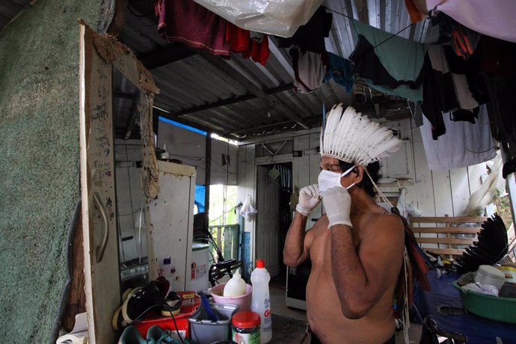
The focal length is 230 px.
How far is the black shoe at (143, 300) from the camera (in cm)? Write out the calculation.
Edge pixels: (122, 315), (169, 282)
Physical size across the view ≈ 26.9 cm
Size in the image = √((169 − 122)² + (315 − 282)²) = 57 px
Depth = focal length × physical size ÷ size in the image = 230 × 26.9 ÷ 57 = 108.5 cm
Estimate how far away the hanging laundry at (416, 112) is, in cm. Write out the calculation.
Edge pixels: (413, 101), (418, 127)
Physical size across the view ≈ 29.8 cm
Size in the image = √((418 − 413)² + (127 − 101)²) = 26 px
Depth = focal length × physical size ÷ size in the image = 230 × 29.8 ÷ 26 = 263.6 cm
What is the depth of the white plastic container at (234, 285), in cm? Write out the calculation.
Edge pixels: (236, 269), (236, 297)
Physical size across the view ≈ 14.8 cm
Size in the image = 297 − 269 = 28 px
Depth = focal length × physical size ÷ size in the image = 230 × 14.8 ÷ 28 = 121.6 cm
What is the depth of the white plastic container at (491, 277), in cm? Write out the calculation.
Edge pixels: (476, 271), (505, 281)
Physical size across the view ≈ 21.2 cm
Size in the image = √((505 − 476)² + (281 − 271)²) = 31 px
Depth = focal length × physical size ÷ size in the image = 230 × 21.2 ÷ 31 = 157.3 cm
